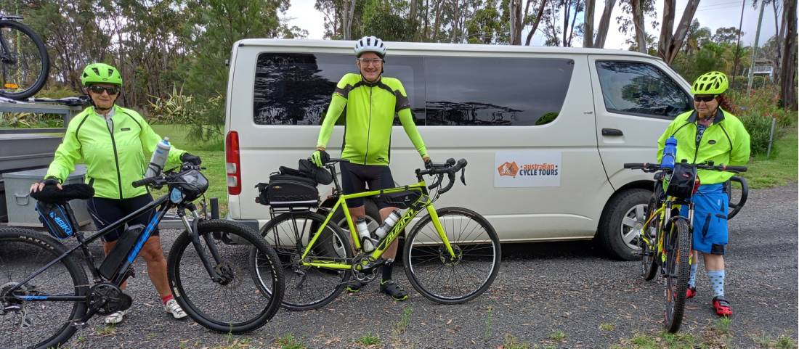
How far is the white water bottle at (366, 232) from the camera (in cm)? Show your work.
Edge pixels: (358, 218), (373, 250)
Real size ≈ 25.7 cm
Size in the image = √((373 - 358)² + (250 - 218)²) = 35 px
Focal length ≈ 490 px
Depth = focal length · real size / size in the image = 490 · 25.7 / 35 = 359.8 cm
